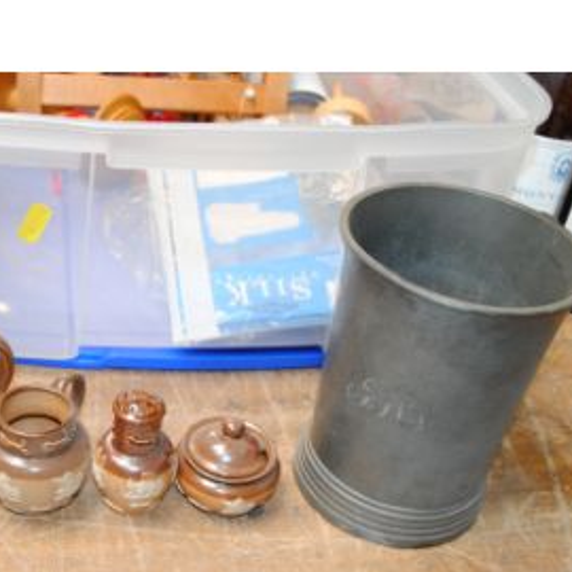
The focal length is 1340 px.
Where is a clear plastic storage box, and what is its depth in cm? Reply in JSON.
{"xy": [123, 202], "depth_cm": 75.4}
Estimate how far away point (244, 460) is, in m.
0.635
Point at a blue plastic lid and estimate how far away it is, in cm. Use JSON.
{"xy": [166, 354], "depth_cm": 74.2}
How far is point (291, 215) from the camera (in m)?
0.748
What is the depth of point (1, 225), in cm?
76.7
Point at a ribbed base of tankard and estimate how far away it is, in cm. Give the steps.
Position in the image: (378, 511)
Opposite edges: (297, 481), (462, 532)
Apparent size = sqrt((462 - 297)**2 + (532 - 481)**2) = 173 px
Real size ~ 8.3 cm
Depth = focal length * real size / apparent size = 1340 * 8.3 / 173 = 64.3 cm
